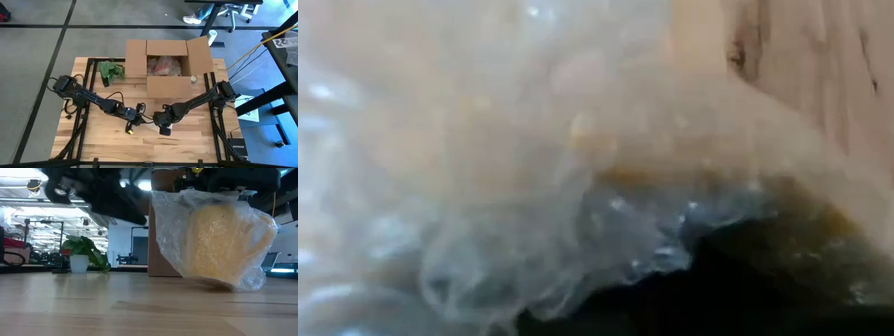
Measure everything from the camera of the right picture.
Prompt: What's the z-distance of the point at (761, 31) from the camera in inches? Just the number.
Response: 5.2

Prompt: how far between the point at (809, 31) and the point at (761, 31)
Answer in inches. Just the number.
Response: 0.7

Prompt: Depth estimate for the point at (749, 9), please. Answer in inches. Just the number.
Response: 5.2

